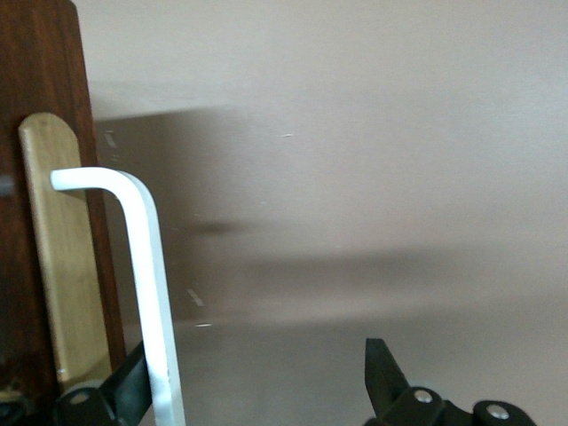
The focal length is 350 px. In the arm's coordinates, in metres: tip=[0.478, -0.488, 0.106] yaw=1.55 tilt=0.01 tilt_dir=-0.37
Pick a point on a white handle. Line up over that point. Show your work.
White handle: at (133, 194)
Where the gripper would land: (274, 280)
Gap right in the picture ≈ -0.045 m
Gap up in the picture ≈ 0.074 m
Picture right, in the arm's axes = (cos(yaw), sin(yaw)) = (cos(1.55), sin(1.55)) = (0.021, 1.000)
Picture up, in the arm's axes = (-sin(yaw), cos(yaw)) = (-1.000, 0.021)
Move = gap right · picture right + gap up · picture up = -0.045 · (0.021, 1.000) + 0.074 · (-1.000, 0.021) = (-0.075, -0.043) m
New position = tip + move = (0.478, -0.488) + (-0.075, -0.043) = (0.403, -0.531) m
Length of the move = √((-0.075)² + (-0.043)²) = 0.086 m
Lined up before the move (within 0.02 m)? 0.086 ≥ 0.02, so no
